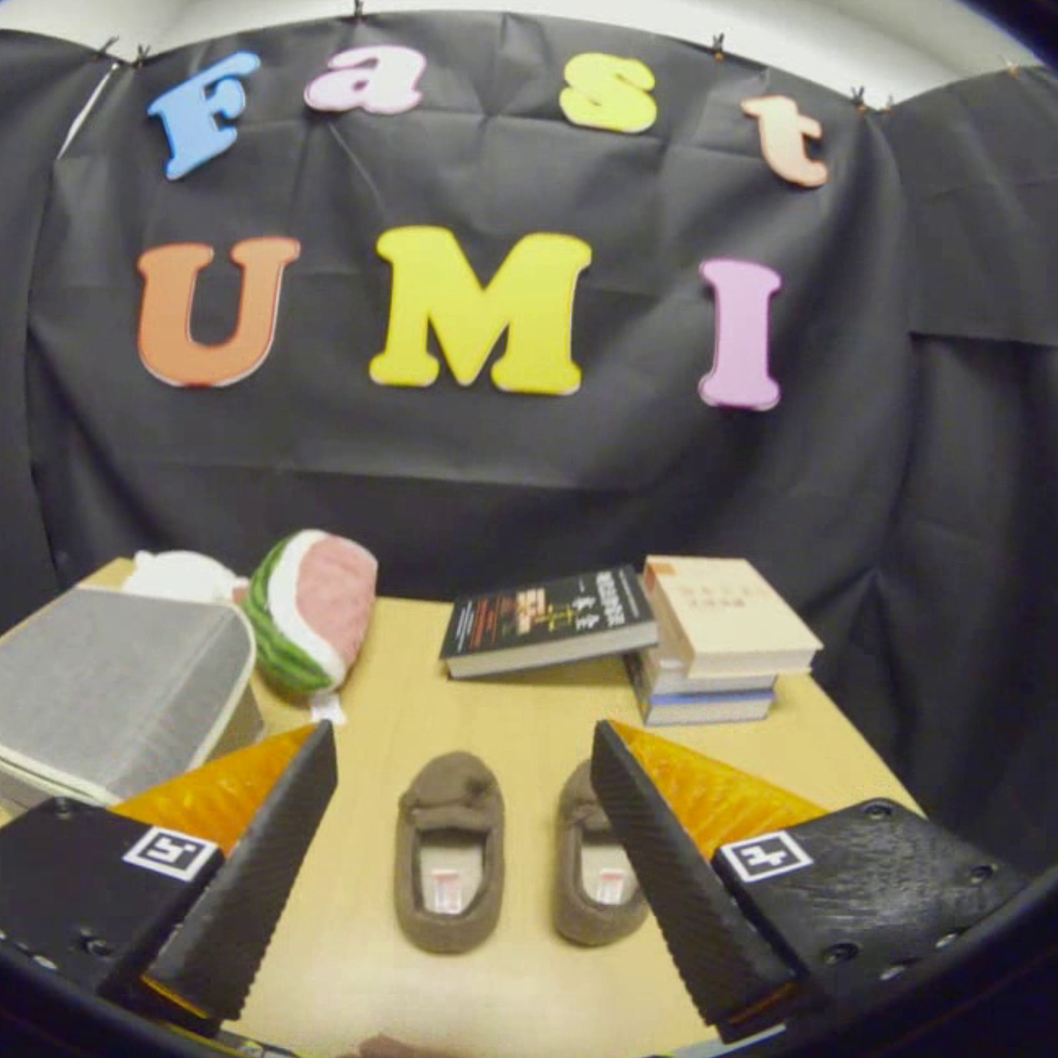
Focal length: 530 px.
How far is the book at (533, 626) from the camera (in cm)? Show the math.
Physical span ≈ 25.2 cm
Endpoints: (443, 644), (647, 604)
Apparent span = √((647 − 443)² + (644 − 604)²) = 208 px
Distance from the camera = focal length × physical span ÷ apparent span = 530 × 25.2 ÷ 208 = 64.2 cm
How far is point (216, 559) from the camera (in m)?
0.909
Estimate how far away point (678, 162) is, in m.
0.725
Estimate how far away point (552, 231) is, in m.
0.775
